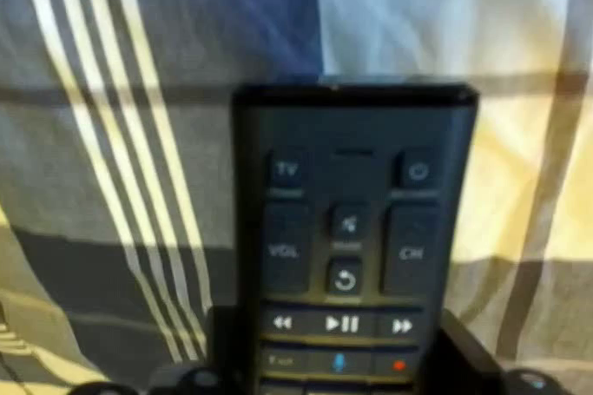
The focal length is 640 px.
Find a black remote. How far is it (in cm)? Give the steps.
Location: (348, 149)
Edge pixels: (239, 284), (444, 285)
Size in pixels = √((444 − 239)² + (285 − 284)²) = 205 px
Real size ≈ 4.5 cm
Depth = focal length × real size ÷ size in pixels = 640 × 4.5 ÷ 205 = 14.0 cm
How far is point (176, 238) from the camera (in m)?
0.291
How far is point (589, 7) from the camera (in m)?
0.190
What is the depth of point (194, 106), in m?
0.236
